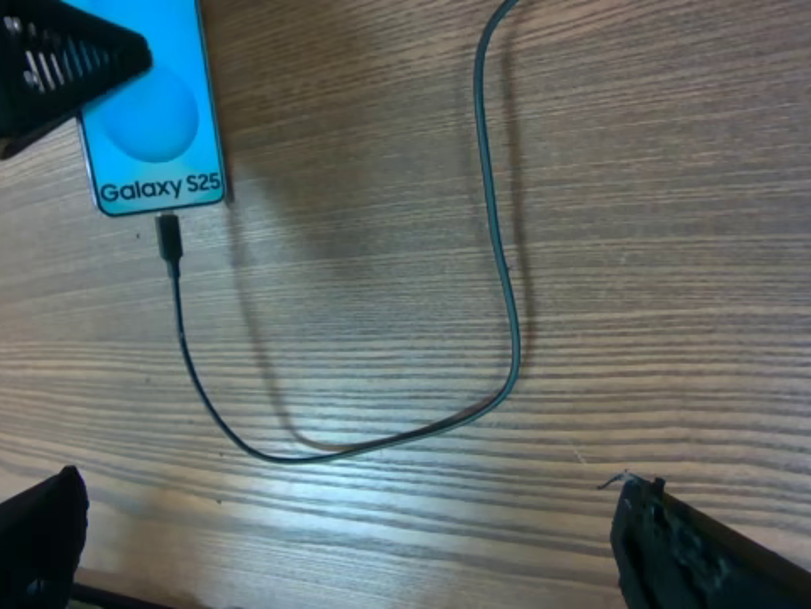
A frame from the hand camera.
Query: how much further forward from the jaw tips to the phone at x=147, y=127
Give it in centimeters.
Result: 21.8 centimeters
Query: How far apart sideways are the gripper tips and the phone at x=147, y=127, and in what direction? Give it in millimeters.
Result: 105 millimeters to the left
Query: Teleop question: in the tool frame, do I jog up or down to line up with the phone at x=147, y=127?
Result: up
